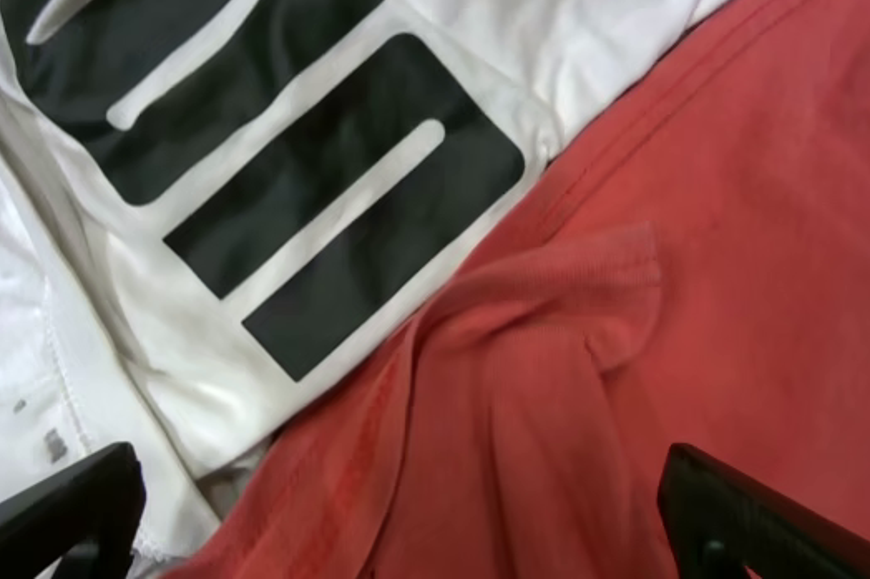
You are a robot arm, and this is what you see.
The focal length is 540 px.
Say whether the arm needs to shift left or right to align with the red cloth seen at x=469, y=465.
Should be right.
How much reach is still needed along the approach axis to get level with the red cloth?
About 3.3 centimetres, forward only.
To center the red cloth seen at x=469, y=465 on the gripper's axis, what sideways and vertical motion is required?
The gripper should go 1.7 centimetres to the right and 3.1 centimetres down.
